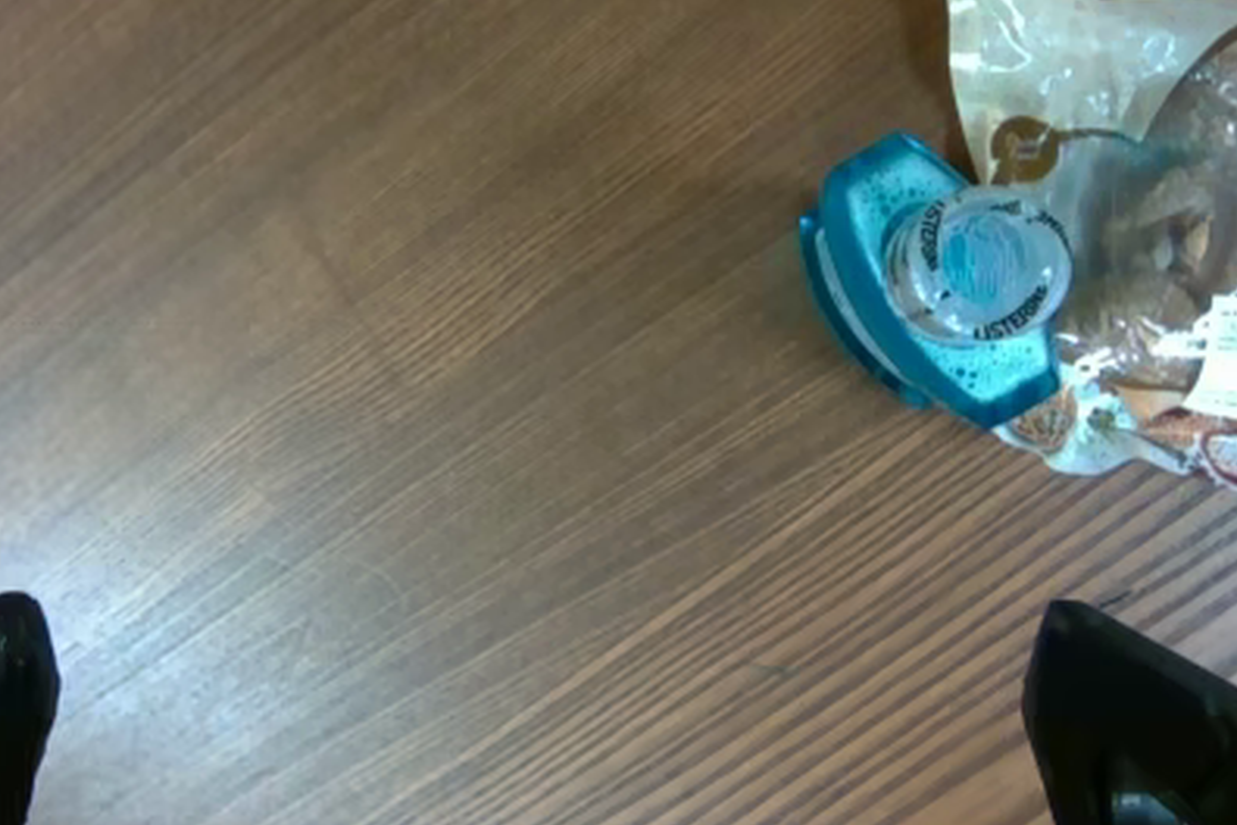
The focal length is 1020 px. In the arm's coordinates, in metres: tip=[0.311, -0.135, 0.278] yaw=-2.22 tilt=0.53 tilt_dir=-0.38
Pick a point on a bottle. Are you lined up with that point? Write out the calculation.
Bottle: at (935, 251)
Where the gripper would land: (662, 435)
Error right in the image ~ 0.062 m
Error up in the image ~ 0.049 m
Image right, in the arm's axes = (cos(yaw), sin(yaw)) = (cos(-2.22), sin(-2.22)) = (-0.605, -0.797)
Image up, in the arm's axes = (-sin(yaw), cos(yaw)) = (0.797, -0.605)
Move = error right * image right + error up * image up = 0.062 * (-0.605, -0.797) + 0.049 * (0.797, -0.605) = (0.002, -0.079) m
New position = tip + move = (0.311, -0.135) + (0.002, -0.079) = (0.313, -0.214) m
Length of the move = sqrt(0.002**2 + (-0.079)**2) = 0.079 m
Lined up (within 0.02 m)? 0.079 >= 0.02, so no
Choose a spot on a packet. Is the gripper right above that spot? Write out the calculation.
Packet: at (1191, 92)
Where the gripper would land: (662, 435)
Error right in the image ~ 0.174 m
Error up in the image ~ 0.116 m
Image right, in the arm's axes = (cos(yaw), sin(yaw)) = (cos(-2.22), sin(-2.22)) = (-0.605, -0.797)
Image up, in the arm's axes = (-sin(yaw), cos(yaw)) = (0.797, -0.605)
Move = error right * image right + error up * image up = 0.174 * (-0.605, -0.797) + 0.116 * (0.797, -0.605) = (-0.013, -0.209) m
New position = tip + move = (0.311, -0.135) + (-0.013, -0.209) = (0.298, -0.344) m
Length of the move = sqrt((-0.013)**2 + (-0.209)**2) = 0.209 m
Lined up (within 0.02 m)? 0.209 >= 0.02, so no
